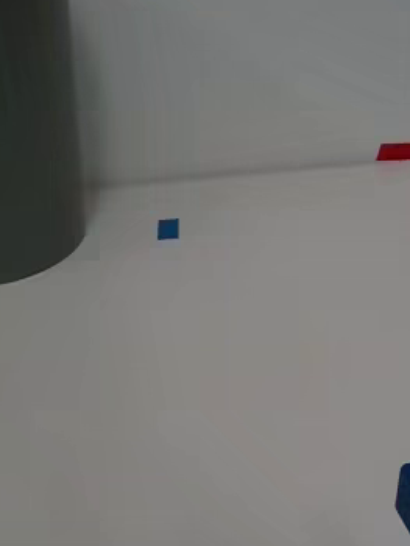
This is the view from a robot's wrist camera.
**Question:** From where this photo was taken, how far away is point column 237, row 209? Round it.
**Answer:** 59 cm.

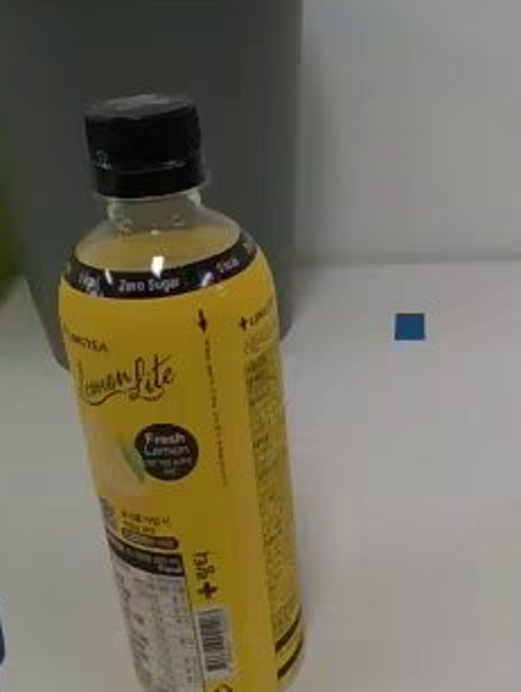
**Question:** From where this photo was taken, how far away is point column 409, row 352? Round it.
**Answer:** 54 cm.

